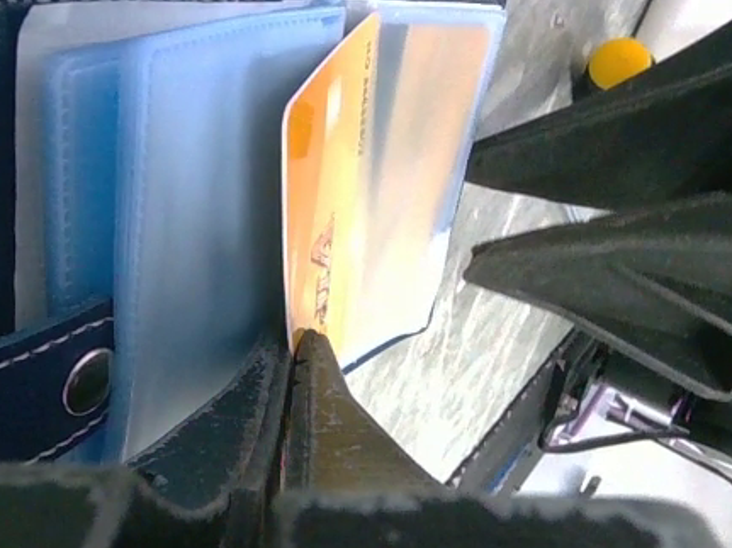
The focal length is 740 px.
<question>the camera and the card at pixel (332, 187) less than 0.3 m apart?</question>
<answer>Yep</answer>
